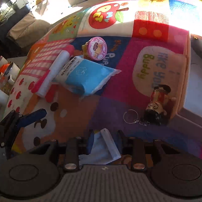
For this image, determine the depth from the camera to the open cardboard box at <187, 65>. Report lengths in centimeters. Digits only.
12.6
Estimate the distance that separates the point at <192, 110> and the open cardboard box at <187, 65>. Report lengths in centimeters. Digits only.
7.6
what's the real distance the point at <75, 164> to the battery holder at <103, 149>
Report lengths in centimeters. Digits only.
10.7
